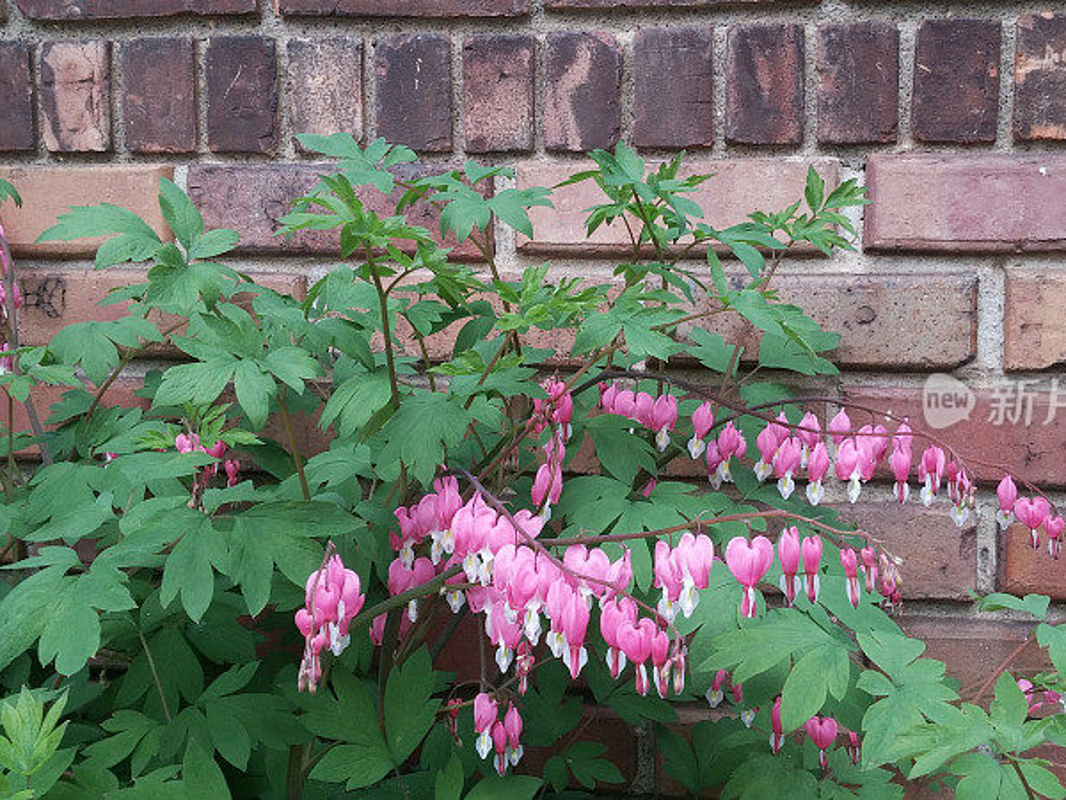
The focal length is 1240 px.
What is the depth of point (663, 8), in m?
0.744
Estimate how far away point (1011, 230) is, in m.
0.730
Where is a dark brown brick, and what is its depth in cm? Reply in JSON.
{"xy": [1059, 77], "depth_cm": 72.0}
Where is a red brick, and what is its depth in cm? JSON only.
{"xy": [1042, 203], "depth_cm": 72.6}
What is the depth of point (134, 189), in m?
0.793
